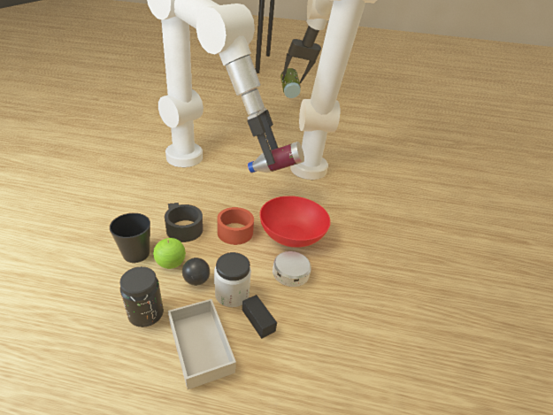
The vector from the cup at (129, 227) to the jar at (290, 83) has a length of 98.3cm.
The vector from the tray at (201, 343) to the point at (241, 258) has a length of 17.8cm.
The vector from the point at (242, 35) to the point at (288, 206) has a length of 42.7cm.
The vector from the point at (226, 186) to the point at (255, 147) has a length of 28.0cm.
The vector from the point at (338, 52) to the point at (316, 135) has a length of 24.7cm.
The camera sees the tray at (201, 343) at a depth of 62.6cm.
